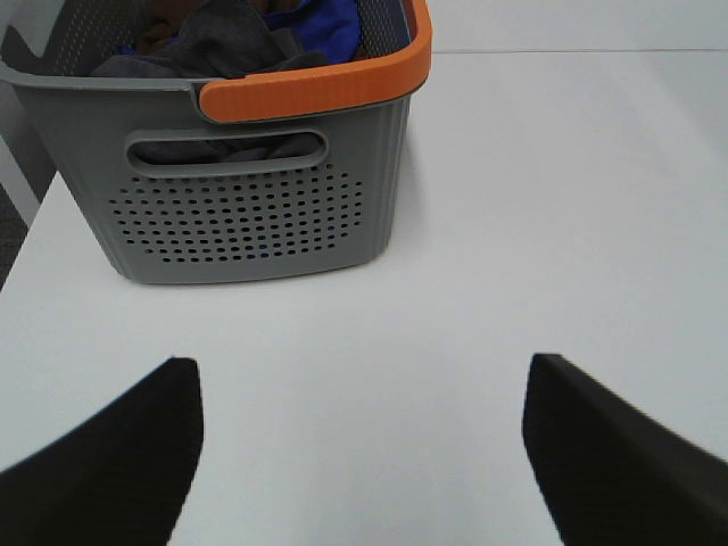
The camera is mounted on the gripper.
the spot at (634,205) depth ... 536 millimeters
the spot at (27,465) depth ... 77 millimeters
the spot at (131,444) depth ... 87 millimeters
